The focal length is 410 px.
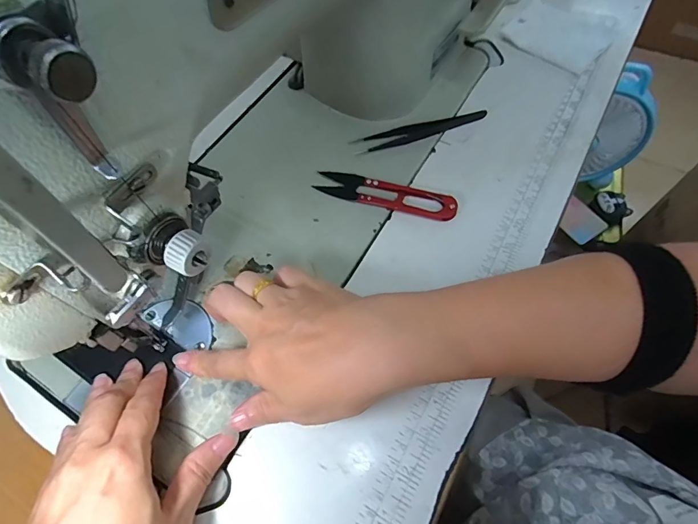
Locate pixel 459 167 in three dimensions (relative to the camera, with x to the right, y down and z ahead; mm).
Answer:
(97, -83, 360)

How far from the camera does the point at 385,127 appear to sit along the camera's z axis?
1.243 ft

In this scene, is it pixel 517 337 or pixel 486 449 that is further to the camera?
pixel 486 449

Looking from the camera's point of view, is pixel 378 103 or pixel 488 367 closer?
pixel 488 367

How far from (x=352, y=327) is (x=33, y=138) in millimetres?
144

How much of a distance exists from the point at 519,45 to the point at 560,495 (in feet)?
1.398

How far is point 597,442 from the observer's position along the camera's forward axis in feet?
1.307

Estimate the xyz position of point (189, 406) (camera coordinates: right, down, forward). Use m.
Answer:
(-0.104, 0.094, 0.268)

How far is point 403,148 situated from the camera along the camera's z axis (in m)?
0.369

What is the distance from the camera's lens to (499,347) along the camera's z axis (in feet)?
0.624

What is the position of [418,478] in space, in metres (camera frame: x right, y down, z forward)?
(0.041, 0.129, 0.246)

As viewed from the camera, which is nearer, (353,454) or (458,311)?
(458,311)

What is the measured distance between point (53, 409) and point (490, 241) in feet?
1.087

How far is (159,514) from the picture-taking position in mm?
198

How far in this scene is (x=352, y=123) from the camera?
1.255 ft

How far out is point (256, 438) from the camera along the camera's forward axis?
0.261 m

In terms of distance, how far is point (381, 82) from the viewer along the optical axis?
35.5cm

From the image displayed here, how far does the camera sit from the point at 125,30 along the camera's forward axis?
0.137 metres

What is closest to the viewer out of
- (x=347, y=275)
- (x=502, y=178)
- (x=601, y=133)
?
(x=347, y=275)

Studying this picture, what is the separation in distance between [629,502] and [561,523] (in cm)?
6.2

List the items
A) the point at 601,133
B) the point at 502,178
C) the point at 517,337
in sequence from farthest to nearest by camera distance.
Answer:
the point at 601,133, the point at 502,178, the point at 517,337

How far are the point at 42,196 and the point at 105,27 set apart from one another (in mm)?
65

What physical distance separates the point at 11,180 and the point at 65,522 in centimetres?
16.7
